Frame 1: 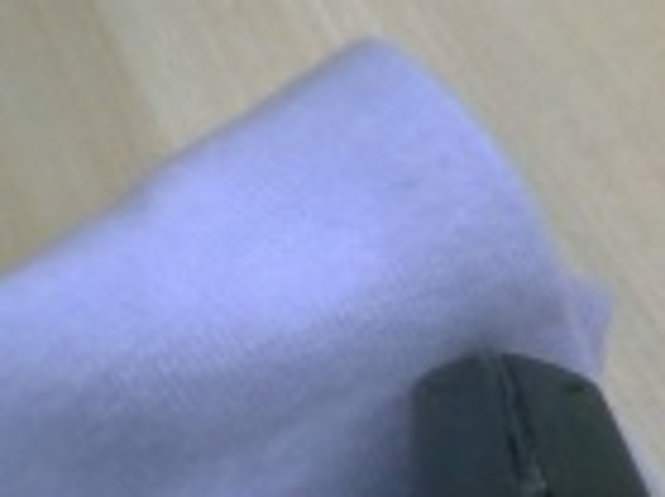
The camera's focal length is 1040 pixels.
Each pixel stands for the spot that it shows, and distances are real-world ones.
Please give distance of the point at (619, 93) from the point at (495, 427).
8.2 centimeters.

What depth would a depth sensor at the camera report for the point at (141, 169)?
14.8 centimeters.

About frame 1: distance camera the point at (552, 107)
15.1 centimeters.

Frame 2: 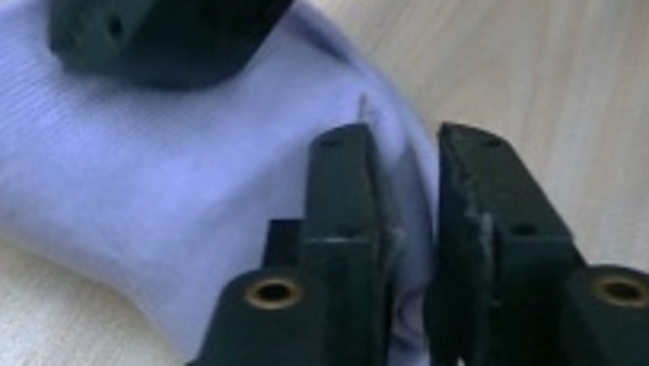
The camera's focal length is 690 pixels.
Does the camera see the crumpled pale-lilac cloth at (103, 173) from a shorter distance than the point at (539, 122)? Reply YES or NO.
YES.

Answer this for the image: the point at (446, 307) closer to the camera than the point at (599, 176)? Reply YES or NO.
YES.

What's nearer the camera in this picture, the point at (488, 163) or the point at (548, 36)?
The point at (488, 163).

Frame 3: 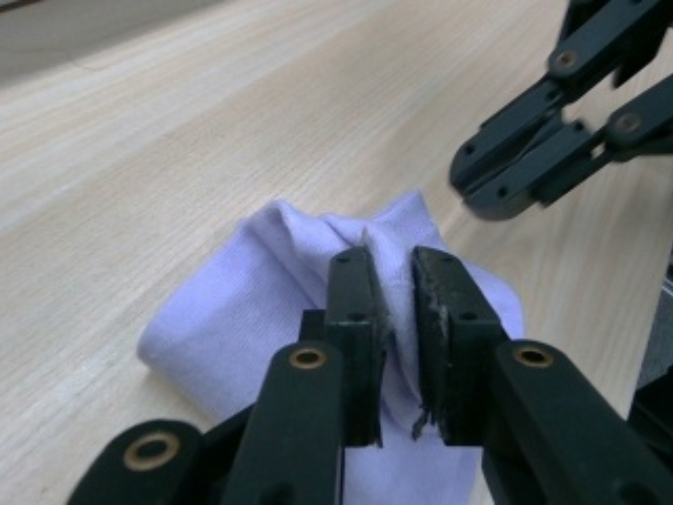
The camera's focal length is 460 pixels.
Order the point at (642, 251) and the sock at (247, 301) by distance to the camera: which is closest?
The sock at (247, 301).

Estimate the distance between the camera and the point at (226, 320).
11.4 centimeters.

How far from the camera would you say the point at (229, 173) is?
16.3 centimeters.

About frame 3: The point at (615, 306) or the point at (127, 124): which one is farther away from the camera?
The point at (615, 306).

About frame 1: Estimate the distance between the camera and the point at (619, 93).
15.2 centimeters.

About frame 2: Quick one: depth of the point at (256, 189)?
9.5 centimeters.

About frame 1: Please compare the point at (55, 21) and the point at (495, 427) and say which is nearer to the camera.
The point at (495, 427).

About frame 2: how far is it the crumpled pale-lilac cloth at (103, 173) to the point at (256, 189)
2.3 centimeters.

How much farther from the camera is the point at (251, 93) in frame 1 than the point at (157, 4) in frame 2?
7.0 centimeters.

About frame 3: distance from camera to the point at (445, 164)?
19.8 centimeters.

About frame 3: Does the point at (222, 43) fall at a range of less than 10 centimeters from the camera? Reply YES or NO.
NO.

